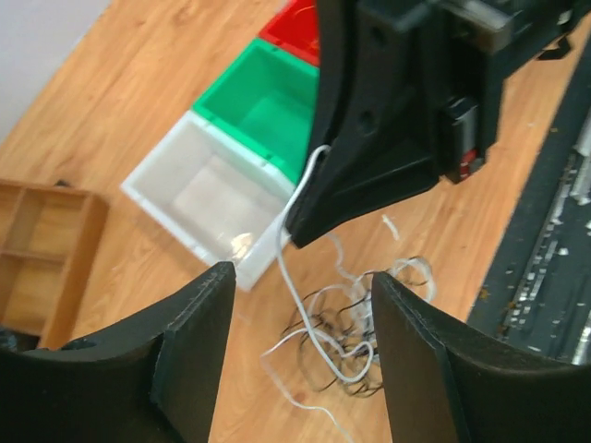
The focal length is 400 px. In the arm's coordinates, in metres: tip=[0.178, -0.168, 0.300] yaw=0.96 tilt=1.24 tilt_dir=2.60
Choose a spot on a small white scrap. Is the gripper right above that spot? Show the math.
Small white scrap: at (387, 221)
Where the gripper would land: (361, 341)
Offset right in the image ≈ 0.035 m
Offset up in the image ≈ 0.132 m
Image right, in the arm's axes = (cos(yaw), sin(yaw)) = (cos(0.96), sin(0.96)) = (0.574, 0.819)
Image up, in the arm's axes = (-sin(yaw), cos(yaw)) = (-0.819, 0.574)
Move = offset right × image right + offset up × image up = 0.035 × (0.574, 0.819) + 0.132 × (-0.819, 0.574) = (-0.088, 0.104) m
Goal = tip + move = (0.178, -0.168) + (-0.088, 0.104) = (0.090, -0.064) m
Distance to move = √((-0.088)² + 0.104²) = 0.136 m
Lined up (within 0.02 m)? 0.136 ≥ 0.02, so no
